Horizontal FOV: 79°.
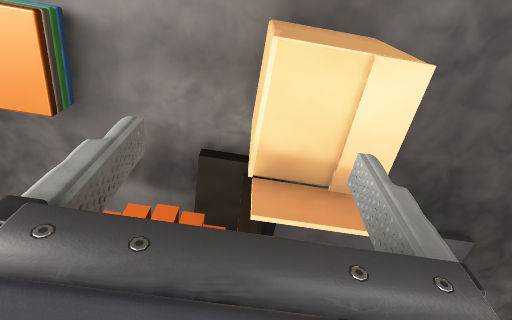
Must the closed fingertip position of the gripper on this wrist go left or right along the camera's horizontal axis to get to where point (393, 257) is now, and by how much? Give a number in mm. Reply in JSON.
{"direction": "right", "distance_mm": 38}

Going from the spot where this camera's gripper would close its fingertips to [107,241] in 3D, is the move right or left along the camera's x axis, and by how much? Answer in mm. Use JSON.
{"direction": "left", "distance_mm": 30}

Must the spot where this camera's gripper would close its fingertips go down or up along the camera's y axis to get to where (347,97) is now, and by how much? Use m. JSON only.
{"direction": "up", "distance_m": 0.044}

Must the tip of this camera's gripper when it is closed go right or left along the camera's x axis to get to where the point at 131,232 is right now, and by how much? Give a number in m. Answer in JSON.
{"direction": "left", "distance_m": 0.026}

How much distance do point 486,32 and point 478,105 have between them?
0.085 m

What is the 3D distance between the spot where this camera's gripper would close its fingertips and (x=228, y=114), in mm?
232

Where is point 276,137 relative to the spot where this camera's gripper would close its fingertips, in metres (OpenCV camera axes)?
(0.020, -0.015, 0.095)

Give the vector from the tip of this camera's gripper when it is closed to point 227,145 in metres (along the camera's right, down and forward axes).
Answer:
(-0.035, -0.015, 0.245)

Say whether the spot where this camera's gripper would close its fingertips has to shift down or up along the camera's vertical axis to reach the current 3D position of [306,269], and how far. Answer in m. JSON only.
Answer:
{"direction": "down", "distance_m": 0.029}

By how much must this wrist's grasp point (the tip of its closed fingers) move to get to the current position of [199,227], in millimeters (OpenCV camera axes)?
(-11, 21, -88)

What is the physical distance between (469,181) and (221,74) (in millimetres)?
366

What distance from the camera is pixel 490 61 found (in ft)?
1.147

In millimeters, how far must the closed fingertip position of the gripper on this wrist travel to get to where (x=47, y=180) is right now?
91

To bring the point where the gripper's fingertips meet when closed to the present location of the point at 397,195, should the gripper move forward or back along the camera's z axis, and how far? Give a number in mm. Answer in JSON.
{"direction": "back", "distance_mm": 35}

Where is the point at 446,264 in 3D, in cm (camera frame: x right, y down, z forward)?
(4.9, 2.7, 7.9)

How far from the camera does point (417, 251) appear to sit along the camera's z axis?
0.102 meters

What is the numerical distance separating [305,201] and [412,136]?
0.733ft

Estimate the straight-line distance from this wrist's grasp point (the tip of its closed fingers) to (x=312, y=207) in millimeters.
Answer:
106

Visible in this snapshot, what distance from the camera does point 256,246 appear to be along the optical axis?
74 mm

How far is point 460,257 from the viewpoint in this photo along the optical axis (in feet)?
1.572
